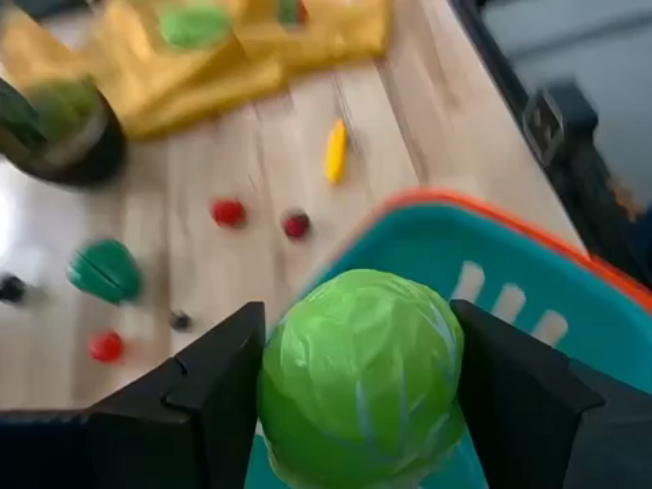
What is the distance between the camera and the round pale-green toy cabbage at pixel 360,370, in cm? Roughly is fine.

Around 8 cm.

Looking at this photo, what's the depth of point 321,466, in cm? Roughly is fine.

Estimated at 8 cm.

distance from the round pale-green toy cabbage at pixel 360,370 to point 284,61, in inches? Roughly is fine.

17 in or so.

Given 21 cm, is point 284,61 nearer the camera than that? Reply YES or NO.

NO

